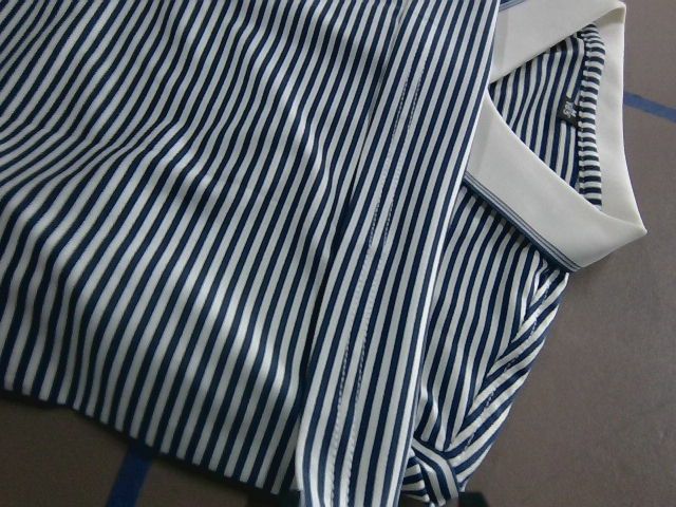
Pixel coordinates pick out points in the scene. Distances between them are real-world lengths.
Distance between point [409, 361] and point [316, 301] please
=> I'd say 4.5cm.
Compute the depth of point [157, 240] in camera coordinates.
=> I'd estimate 19.7cm.
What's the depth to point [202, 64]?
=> Close to 23.9cm.
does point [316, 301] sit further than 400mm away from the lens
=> No.
